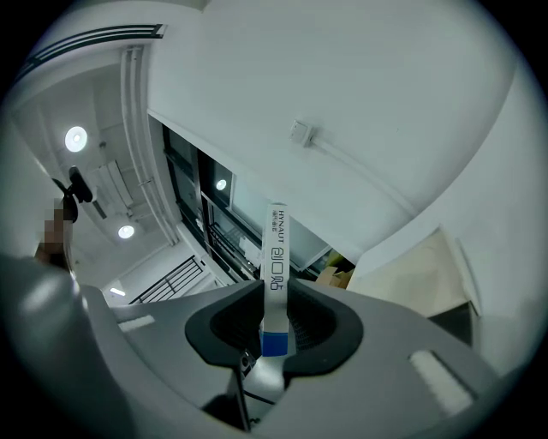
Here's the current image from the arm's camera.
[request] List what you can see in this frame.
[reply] gripper jaws, printed packet, grey surface, white walls, windows, ceiling lights, railing, part of a person
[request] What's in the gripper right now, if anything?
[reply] a slim white packet with a blue end
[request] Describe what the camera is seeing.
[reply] A tilted fisheye view of a white-walled room with dark-framed windows and ceiling lights, with black gripper jaws around a slim printed packet over a grey surface.
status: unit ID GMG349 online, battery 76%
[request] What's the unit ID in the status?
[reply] The unit ID is GMG349.
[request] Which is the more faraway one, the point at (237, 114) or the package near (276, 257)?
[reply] the point at (237, 114)
